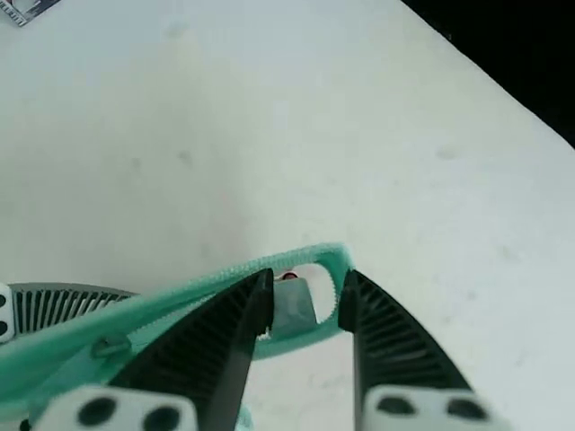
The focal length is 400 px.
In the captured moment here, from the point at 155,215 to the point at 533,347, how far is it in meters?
0.345

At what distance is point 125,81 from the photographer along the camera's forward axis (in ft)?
1.229

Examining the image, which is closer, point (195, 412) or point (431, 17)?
point (195, 412)

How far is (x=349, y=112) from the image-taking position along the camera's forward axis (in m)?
0.394

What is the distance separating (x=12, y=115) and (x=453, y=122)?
0.406m

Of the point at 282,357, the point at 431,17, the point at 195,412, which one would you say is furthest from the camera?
the point at 431,17

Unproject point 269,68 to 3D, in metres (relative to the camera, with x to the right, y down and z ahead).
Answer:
(-0.026, -0.144, 0.398)

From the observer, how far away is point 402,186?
379 millimetres

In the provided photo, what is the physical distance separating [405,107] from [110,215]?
29.1 centimetres

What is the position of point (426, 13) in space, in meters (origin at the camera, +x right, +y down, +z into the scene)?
(0.142, -0.222, 0.445)

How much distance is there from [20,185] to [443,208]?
368 millimetres

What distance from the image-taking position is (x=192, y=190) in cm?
35.4

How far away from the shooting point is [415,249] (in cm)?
36.4

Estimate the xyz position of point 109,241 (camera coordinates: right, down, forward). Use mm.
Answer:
(-153, 21, 333)

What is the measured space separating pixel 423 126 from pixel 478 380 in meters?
0.235

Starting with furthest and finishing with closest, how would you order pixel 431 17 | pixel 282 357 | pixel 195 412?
pixel 431 17 > pixel 282 357 > pixel 195 412

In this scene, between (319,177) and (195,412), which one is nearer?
(195,412)

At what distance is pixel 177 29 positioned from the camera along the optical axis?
39.6cm

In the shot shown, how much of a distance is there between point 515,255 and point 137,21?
1.379 feet

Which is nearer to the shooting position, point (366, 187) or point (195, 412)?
point (195, 412)

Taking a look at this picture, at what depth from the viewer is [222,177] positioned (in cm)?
36.2

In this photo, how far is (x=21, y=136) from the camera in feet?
1.140

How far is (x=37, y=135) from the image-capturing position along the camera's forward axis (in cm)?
35.0
